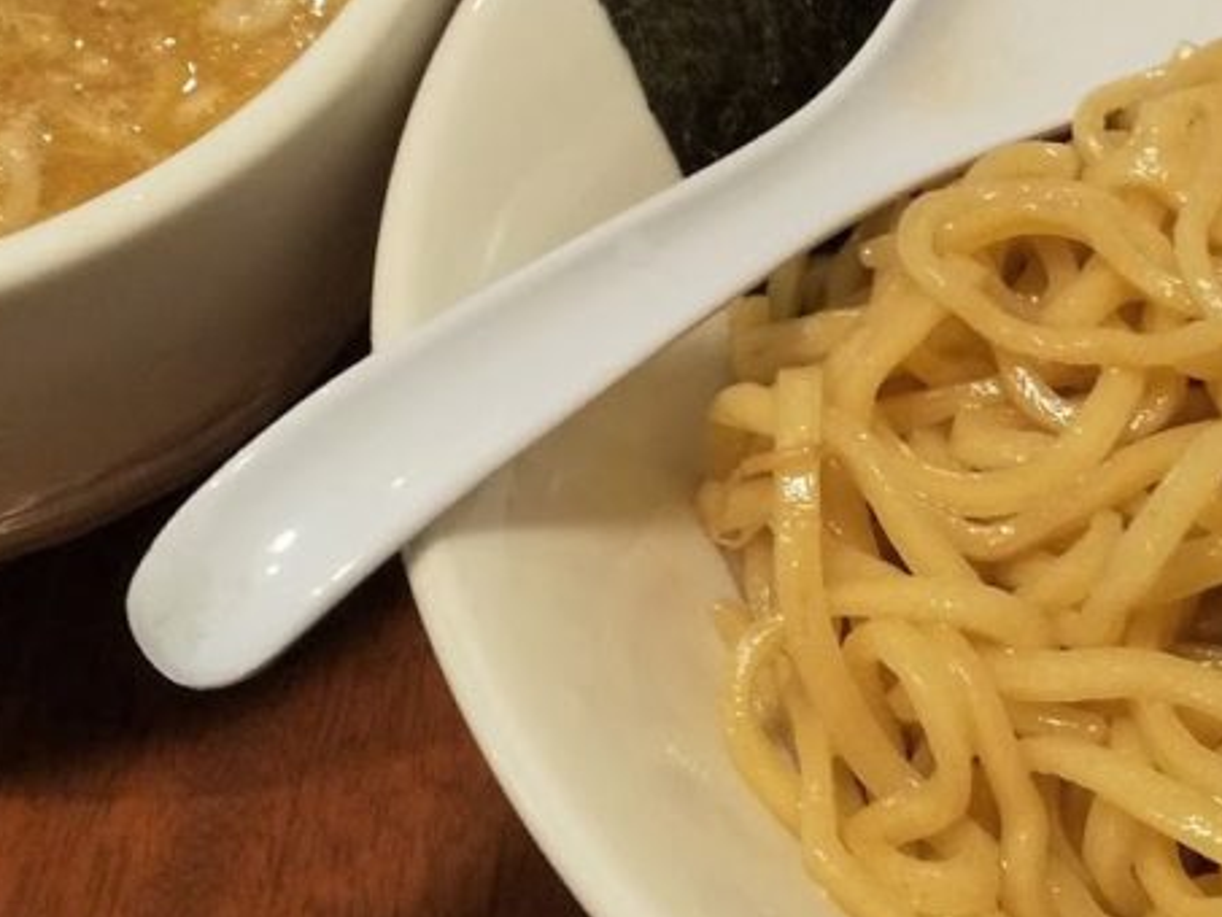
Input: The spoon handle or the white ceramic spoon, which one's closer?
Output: The spoon handle.
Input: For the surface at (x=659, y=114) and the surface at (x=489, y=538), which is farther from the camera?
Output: The surface at (x=659, y=114).
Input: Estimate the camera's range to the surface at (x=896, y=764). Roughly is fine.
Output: 0.29 meters.
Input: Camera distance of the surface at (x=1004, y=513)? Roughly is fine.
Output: 0.30 meters.
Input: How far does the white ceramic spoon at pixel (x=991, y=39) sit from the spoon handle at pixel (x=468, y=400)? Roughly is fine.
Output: 0.09 meters.
